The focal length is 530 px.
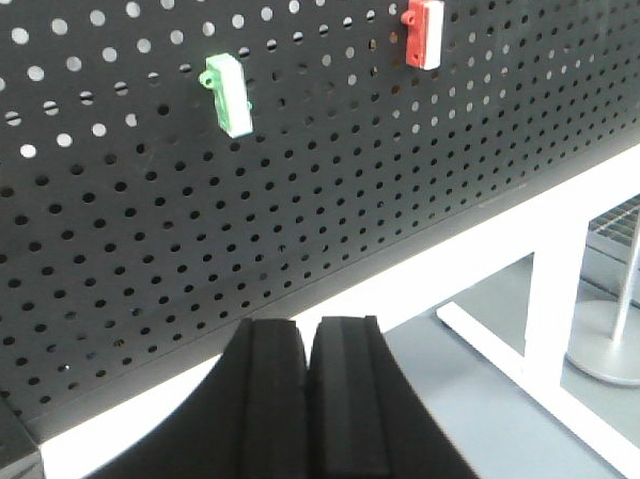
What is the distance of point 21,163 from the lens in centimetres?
23.8

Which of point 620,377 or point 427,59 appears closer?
point 427,59

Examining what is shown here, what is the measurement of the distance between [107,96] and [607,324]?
57.78 inches

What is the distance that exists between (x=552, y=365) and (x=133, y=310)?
102.8 cm

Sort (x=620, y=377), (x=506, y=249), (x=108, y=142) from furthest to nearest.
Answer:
(x=620, y=377), (x=506, y=249), (x=108, y=142)

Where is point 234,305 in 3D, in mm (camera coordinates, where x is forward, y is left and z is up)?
(341, 55, -43)

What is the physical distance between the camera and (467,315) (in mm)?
1502

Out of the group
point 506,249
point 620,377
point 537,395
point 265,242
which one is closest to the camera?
point 265,242

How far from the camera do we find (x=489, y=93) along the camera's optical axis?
0.373 meters

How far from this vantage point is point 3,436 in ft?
0.974

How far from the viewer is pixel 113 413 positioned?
33.1cm

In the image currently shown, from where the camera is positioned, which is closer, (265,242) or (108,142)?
(108,142)

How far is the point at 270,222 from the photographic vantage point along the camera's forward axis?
324 millimetres

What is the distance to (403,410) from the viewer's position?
8.1cm

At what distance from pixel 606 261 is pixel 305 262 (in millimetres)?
1358

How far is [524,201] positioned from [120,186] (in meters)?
0.335

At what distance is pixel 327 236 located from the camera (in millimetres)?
354

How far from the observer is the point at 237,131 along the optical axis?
0.867 ft

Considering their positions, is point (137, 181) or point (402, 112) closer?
point (137, 181)

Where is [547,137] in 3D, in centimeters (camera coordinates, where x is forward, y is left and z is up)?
(43.1, -18.4, 8.3)

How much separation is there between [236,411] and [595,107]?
46.5 centimetres

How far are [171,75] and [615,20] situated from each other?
0.351 metres

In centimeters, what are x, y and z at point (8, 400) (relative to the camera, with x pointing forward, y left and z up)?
(29.2, 17.2, -8.9)
